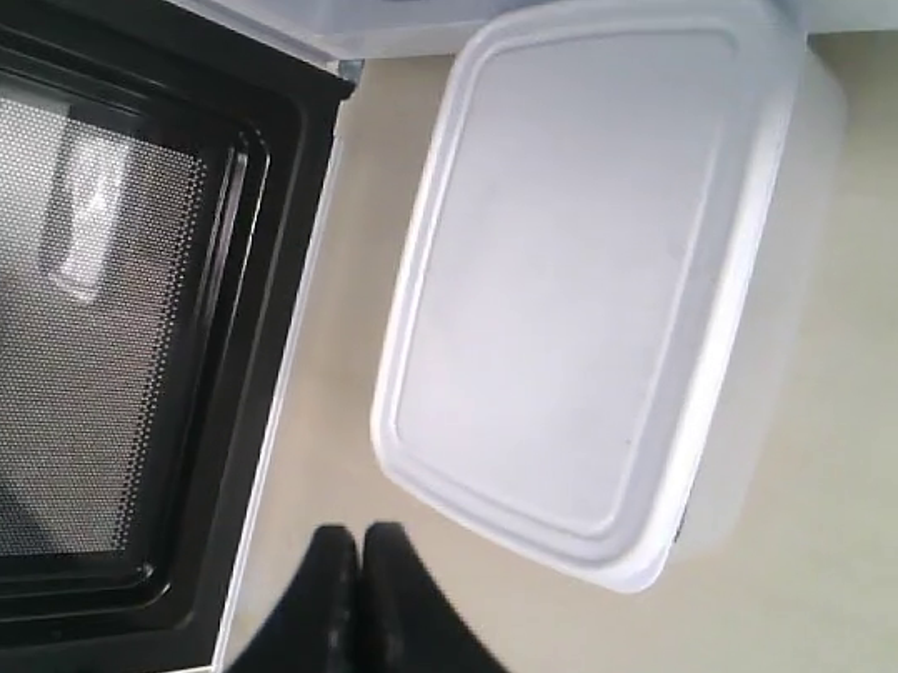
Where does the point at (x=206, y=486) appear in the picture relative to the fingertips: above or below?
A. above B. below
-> A
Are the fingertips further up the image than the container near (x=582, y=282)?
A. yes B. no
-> B
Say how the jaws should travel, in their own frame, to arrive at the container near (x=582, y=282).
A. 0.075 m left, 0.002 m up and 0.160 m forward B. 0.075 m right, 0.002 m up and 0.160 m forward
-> B
